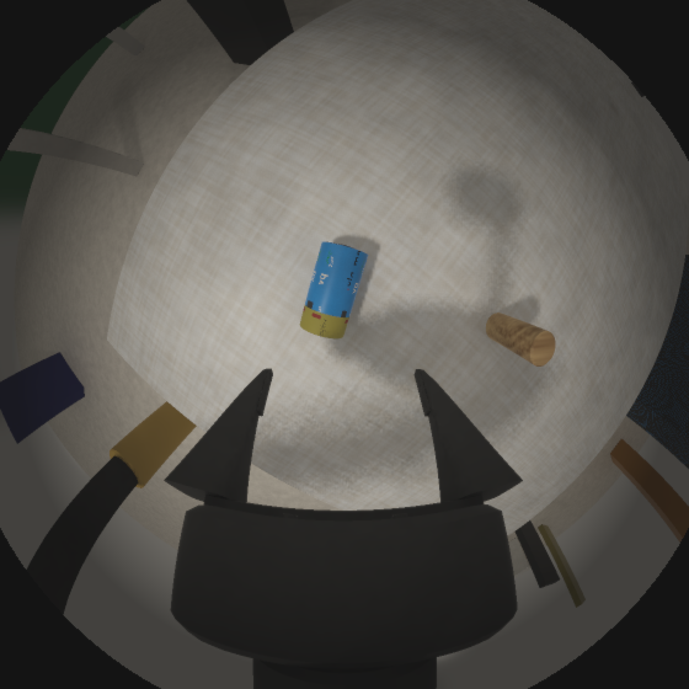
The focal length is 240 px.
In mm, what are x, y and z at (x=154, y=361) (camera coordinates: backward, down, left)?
(-211, 18, 210)

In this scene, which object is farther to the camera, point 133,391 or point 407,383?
point 133,391

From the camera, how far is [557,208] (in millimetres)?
144

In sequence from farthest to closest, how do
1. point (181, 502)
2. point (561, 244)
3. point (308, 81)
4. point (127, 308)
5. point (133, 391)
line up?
point (181, 502)
point (133, 391)
point (127, 308)
point (561, 244)
point (308, 81)

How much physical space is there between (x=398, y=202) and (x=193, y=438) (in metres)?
1.65

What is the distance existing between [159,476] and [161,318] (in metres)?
2.26

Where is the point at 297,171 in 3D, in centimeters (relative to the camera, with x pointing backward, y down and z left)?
(-15.5, -13.6, 3.7)

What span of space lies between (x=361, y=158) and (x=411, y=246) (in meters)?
0.08

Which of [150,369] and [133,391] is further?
[133,391]

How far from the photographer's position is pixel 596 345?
180 mm

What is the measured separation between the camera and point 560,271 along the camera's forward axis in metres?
0.16

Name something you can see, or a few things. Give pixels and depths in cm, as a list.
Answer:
- cylinder [522, 338]: 13.2 cm
- battery [332, 289]: 15.0 cm

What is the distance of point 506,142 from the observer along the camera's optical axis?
0.13 meters

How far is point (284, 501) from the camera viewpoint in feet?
4.52

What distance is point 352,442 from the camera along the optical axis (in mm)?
224

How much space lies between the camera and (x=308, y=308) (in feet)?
0.52

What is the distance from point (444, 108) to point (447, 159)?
59mm

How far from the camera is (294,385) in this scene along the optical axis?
20.8 centimetres
